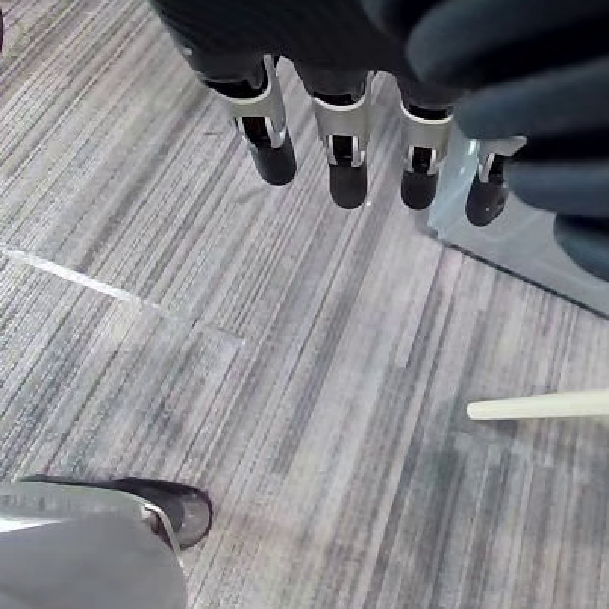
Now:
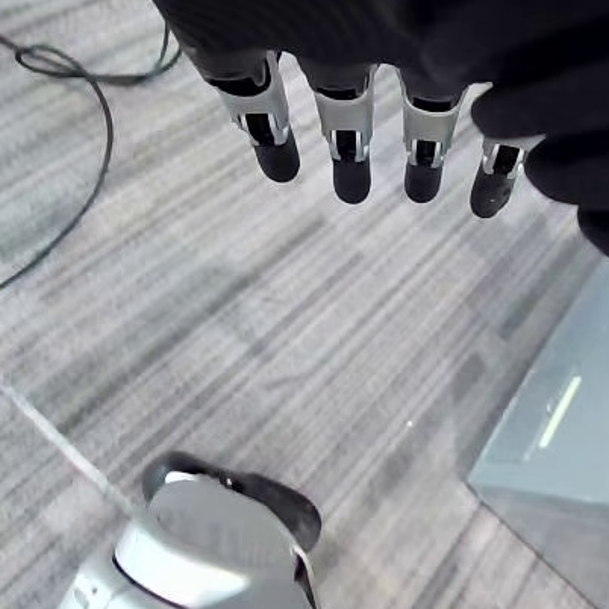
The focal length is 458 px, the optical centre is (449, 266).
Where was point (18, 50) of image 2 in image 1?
out of view
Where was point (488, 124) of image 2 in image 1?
on the gripper
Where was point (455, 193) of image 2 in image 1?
hidden
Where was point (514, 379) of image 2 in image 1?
hidden
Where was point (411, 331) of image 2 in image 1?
hidden
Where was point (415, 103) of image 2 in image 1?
on the gripper
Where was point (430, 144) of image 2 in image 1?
on the gripper
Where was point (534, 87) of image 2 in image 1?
on the gripper
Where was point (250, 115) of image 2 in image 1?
on the gripper
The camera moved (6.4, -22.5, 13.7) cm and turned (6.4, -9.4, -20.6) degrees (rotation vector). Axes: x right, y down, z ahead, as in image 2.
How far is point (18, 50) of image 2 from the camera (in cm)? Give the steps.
Match in image 1: out of view, so can't triangulate
Depth by eye ≈ 53.2 cm
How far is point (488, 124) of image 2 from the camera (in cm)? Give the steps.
Match in image 1: it moves with the camera, so can't triangulate
Depth by eye ≈ 7.4 cm
